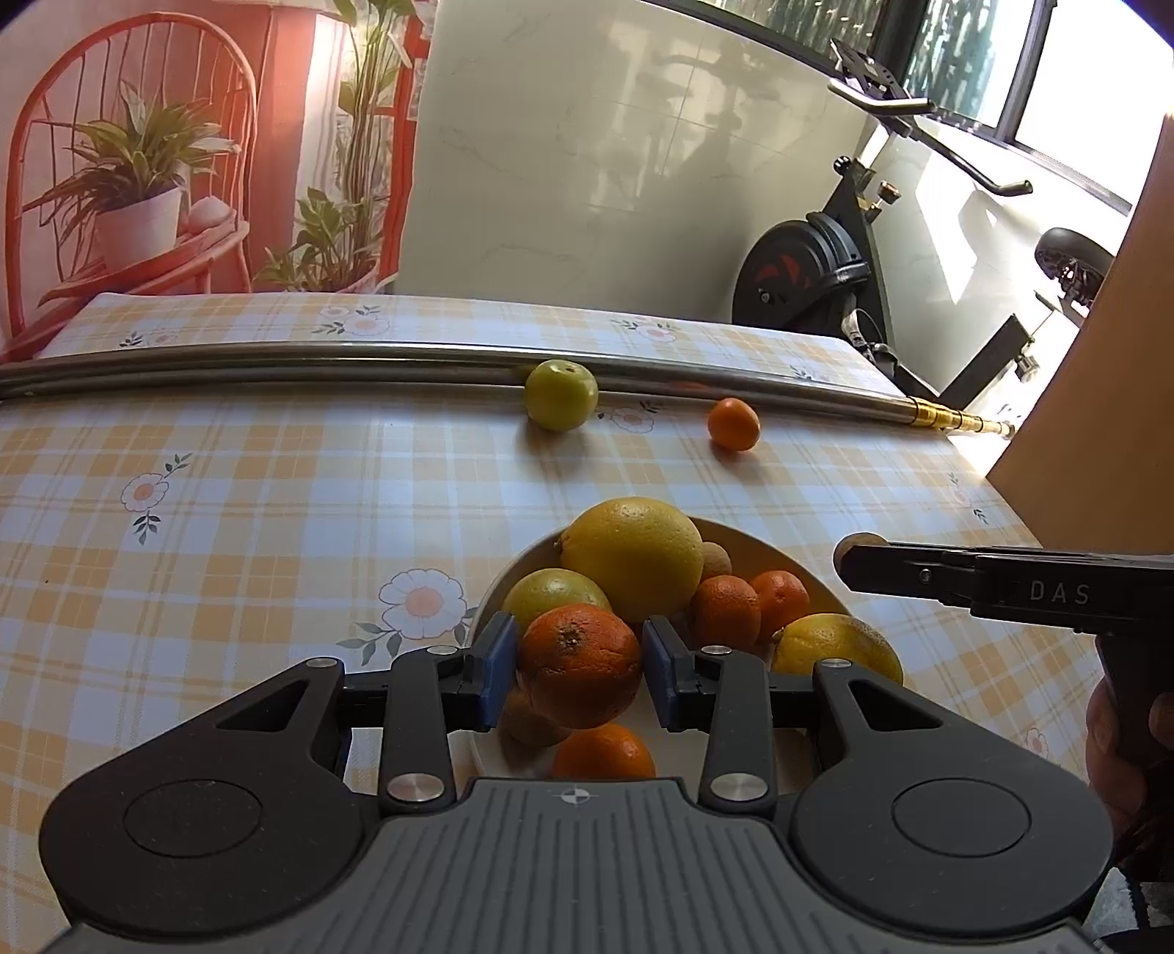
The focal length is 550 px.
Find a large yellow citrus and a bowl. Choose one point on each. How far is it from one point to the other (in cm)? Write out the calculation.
Large yellow citrus: pixel (633, 558), depth ~ 22.1 cm
Bowl: pixel (756, 547), depth ~ 27.6 cm
Gap across the image ~ 7.1 cm
Depth gap = 27.6 - 22.1 = 5.5 cm
Total distance = sqrt(gap across the image**2 + depth gap**2) = sqrt(7.1**2 + 5.5**2) = 9.0 cm
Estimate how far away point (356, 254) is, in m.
0.974
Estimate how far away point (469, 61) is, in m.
0.975
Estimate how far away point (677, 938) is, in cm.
3.7
